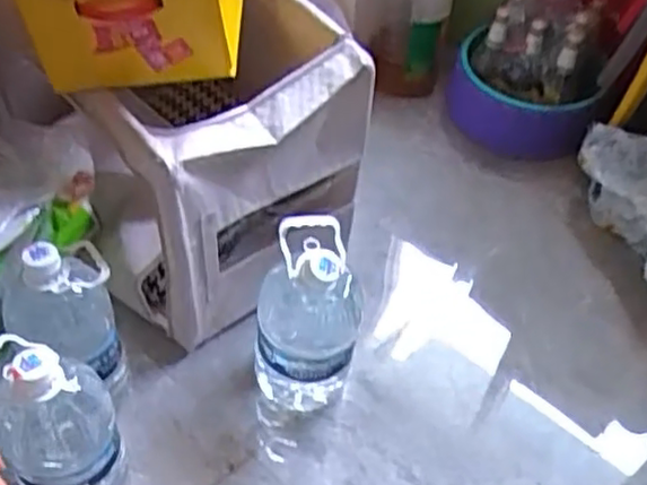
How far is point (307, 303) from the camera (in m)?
1.080
